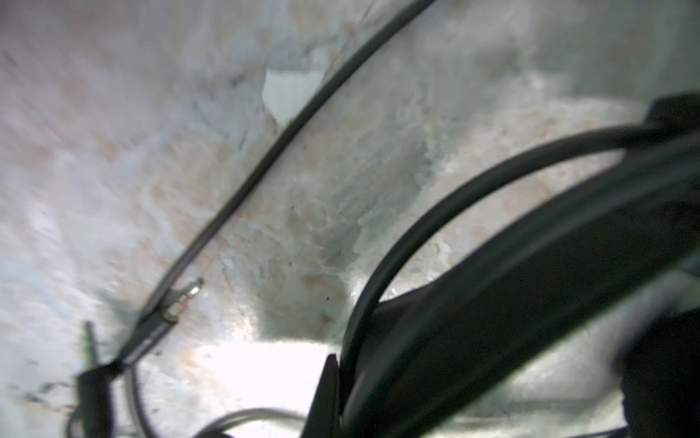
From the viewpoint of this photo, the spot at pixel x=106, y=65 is 7.1 cm away.
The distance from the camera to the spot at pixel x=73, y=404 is 9.6 cm.
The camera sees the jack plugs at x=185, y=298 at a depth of 9.1 cm.
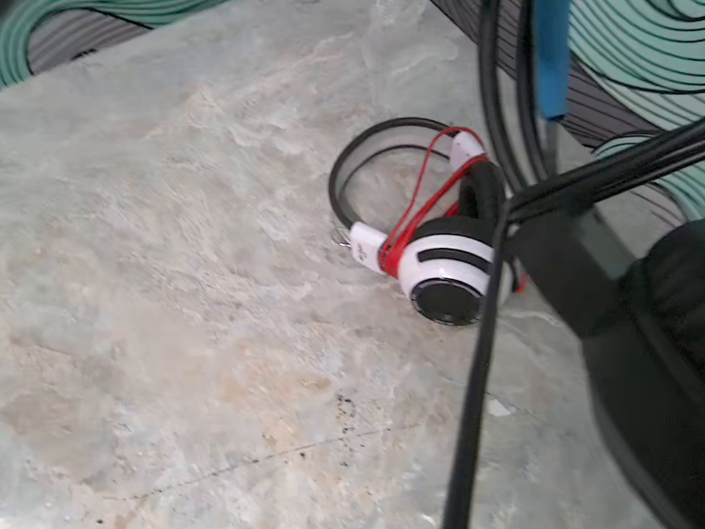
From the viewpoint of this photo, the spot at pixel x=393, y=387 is 42.6 cm away.
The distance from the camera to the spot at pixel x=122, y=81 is 55.9 cm.
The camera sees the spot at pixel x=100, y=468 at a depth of 36.3 cm.
